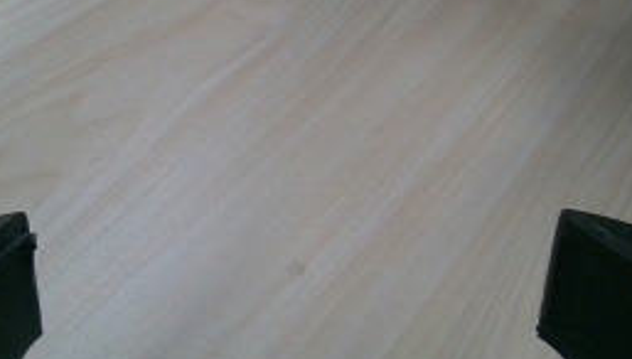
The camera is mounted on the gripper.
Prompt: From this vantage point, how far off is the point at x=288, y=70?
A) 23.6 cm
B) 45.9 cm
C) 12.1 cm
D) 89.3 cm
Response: A)

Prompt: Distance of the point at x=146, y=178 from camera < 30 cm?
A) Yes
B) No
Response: A)

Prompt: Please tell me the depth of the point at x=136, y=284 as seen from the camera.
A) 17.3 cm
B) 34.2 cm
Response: A)

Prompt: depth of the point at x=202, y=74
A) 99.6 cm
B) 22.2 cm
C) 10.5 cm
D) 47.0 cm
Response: B)

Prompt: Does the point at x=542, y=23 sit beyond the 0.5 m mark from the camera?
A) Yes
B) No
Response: B)

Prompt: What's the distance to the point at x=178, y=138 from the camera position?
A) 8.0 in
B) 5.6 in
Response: A)

